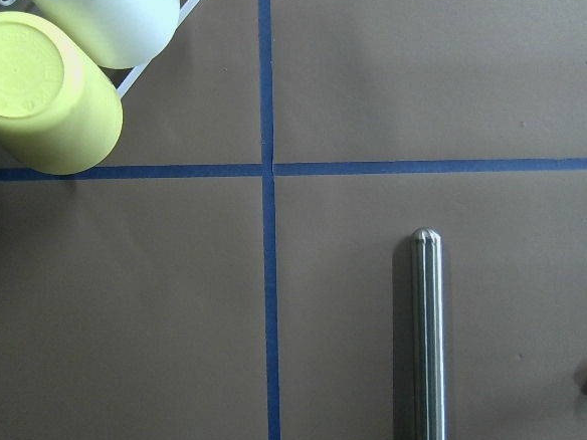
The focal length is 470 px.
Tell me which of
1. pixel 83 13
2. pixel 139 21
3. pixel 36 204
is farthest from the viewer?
pixel 36 204

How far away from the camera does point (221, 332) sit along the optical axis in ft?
1.232

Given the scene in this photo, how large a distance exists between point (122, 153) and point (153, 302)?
121 millimetres

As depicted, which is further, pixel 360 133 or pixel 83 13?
pixel 360 133

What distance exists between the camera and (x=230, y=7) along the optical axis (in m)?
0.365

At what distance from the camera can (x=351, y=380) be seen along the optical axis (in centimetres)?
38.2

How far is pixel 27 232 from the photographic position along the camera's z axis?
364 millimetres

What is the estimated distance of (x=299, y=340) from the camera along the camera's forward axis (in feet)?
1.243

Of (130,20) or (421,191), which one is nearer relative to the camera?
(130,20)

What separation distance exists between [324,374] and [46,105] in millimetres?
282

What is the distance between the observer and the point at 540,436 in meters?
0.393

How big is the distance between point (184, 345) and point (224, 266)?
7.2 cm

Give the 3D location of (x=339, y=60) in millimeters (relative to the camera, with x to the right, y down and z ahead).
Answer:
(36, -125, 371)

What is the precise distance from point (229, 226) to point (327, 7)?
0.616 ft

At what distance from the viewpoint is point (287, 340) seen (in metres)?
0.378

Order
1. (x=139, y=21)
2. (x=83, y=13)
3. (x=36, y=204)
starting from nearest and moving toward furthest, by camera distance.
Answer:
(x=83, y=13), (x=139, y=21), (x=36, y=204)

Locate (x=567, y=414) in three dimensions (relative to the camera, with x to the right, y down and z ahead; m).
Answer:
(0.230, 0.164, 0.393)

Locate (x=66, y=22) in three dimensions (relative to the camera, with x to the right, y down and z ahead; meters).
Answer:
(-0.113, -0.098, 0.232)

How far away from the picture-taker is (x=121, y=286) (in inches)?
14.56

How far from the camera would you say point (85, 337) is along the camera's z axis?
0.370 m

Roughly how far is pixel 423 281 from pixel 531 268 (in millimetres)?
95

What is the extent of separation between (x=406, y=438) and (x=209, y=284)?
208 mm
